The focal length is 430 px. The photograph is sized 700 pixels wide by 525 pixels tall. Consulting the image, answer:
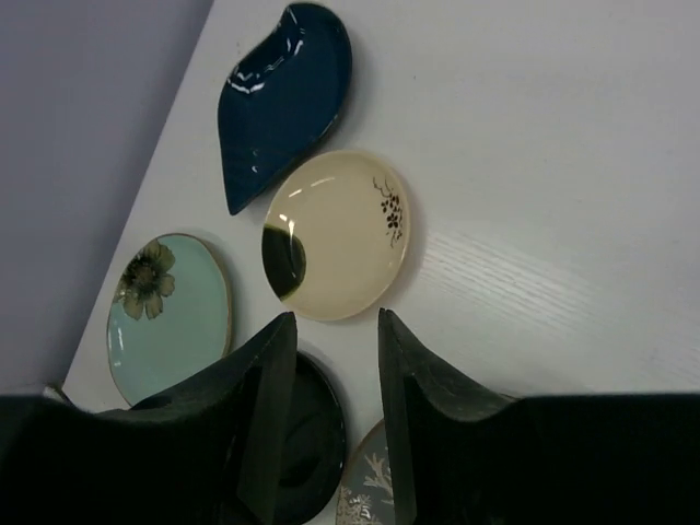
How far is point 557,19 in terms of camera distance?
31.7 centimetres

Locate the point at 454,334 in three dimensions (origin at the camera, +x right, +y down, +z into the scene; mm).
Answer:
(75, 50, 317)

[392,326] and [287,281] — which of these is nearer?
[392,326]

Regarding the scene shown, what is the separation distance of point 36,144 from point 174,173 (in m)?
0.146

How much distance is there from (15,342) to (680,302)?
2.242ft

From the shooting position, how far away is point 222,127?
44.7cm

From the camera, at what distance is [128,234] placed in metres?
0.549

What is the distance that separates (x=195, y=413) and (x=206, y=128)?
497 mm

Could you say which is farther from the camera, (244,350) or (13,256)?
(13,256)

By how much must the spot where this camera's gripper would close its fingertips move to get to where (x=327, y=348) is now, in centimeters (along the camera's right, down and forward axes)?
(-1.6, 5.1, 22.0)

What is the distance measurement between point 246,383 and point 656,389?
0.264 metres

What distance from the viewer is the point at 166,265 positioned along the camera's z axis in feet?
1.595

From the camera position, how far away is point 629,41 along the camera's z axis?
290 millimetres

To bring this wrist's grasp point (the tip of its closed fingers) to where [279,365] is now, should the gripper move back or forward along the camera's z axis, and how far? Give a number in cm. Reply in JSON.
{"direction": "back", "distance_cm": 3.4}

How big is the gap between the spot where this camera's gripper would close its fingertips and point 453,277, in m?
0.193

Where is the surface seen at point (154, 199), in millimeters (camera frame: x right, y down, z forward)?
(-244, -82, 532)

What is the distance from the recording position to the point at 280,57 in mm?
434

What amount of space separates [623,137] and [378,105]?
19.5 cm

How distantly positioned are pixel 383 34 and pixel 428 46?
0.170 ft

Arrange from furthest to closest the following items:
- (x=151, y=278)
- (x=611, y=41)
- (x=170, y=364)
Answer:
(x=151, y=278)
(x=170, y=364)
(x=611, y=41)

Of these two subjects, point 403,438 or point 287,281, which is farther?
point 287,281

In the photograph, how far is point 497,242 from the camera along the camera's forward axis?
312mm

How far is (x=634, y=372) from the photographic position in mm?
258

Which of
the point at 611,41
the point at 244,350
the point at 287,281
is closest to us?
the point at 244,350

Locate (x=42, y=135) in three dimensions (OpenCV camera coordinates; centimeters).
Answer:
(-34.7, -14.6, 47.8)

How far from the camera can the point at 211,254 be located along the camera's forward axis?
1.450ft

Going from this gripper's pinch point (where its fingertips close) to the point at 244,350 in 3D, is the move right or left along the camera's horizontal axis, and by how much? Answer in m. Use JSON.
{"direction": "left", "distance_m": 0.022}
